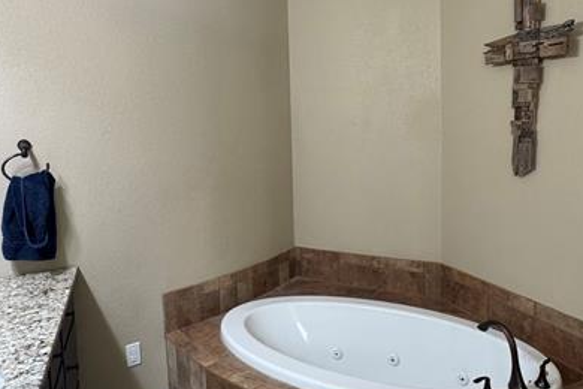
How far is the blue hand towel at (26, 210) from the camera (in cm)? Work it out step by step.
Edge pixels: (29, 174), (29, 262)
Real size ≈ 35.6 cm
Apparent size = 262 − 174 = 88 px
Focal length ≈ 460 px
Depth = focal length × real size / apparent size = 460 × 35.6 / 88 = 186.1 cm
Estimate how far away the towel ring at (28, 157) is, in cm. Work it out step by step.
Edge pixels: (1, 174), (49, 163)
Real size ≈ 20.4 cm
Apparent size = √((49 − 1)² + (174 − 163)²) = 49 px
Depth = focal length × real size / apparent size = 460 × 20.4 / 49 = 191.5 cm
